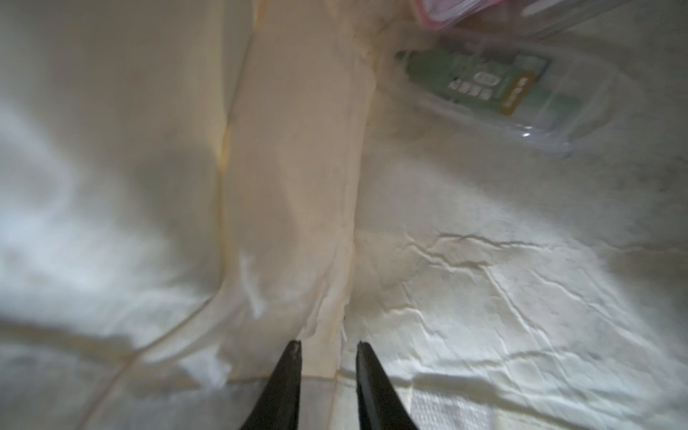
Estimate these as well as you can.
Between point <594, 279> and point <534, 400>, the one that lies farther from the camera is point <534, 400>.
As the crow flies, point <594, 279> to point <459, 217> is 7.9 centimeters.
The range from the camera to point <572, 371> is 15.4 centimeters.
